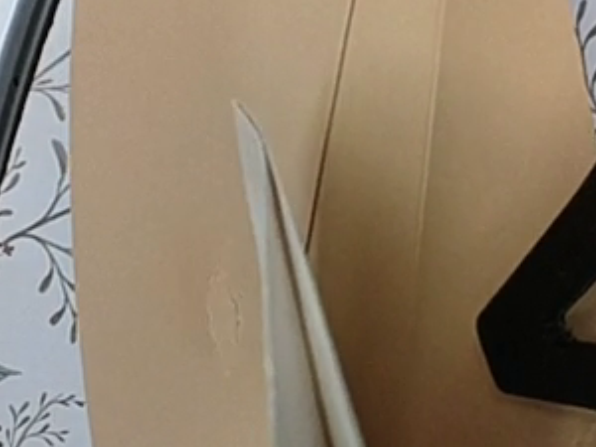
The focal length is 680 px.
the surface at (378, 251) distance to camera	128 mm
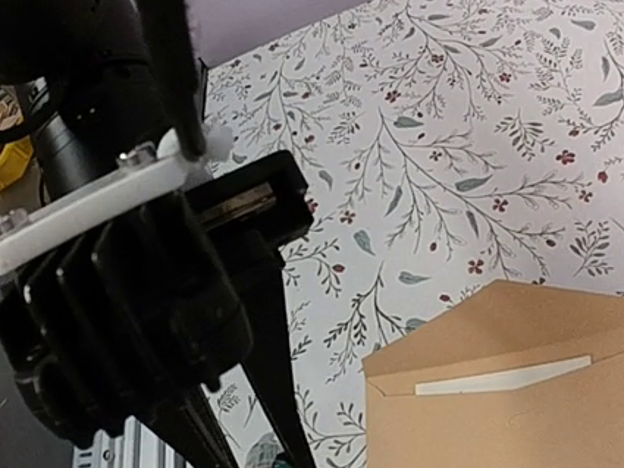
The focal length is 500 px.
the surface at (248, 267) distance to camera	135 mm
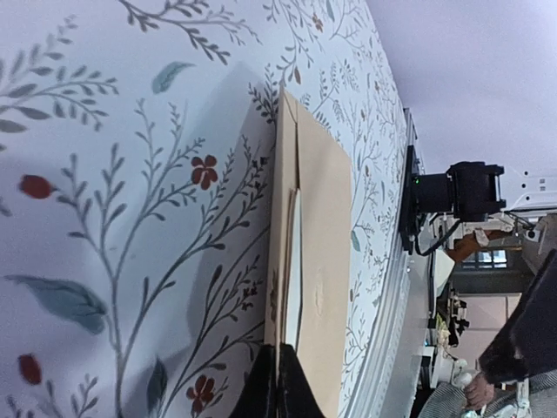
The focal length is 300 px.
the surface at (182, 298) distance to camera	97 mm
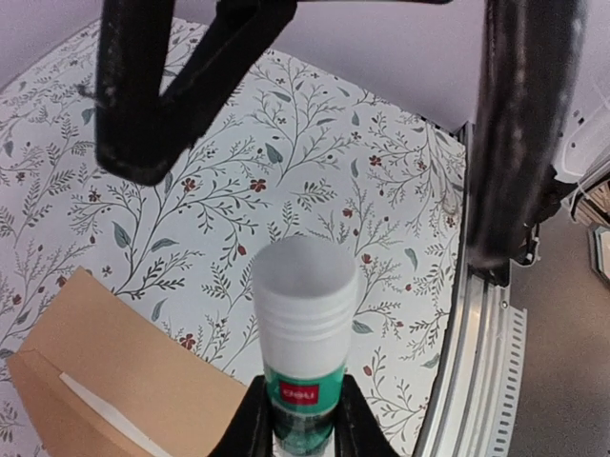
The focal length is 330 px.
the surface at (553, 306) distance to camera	381 mm
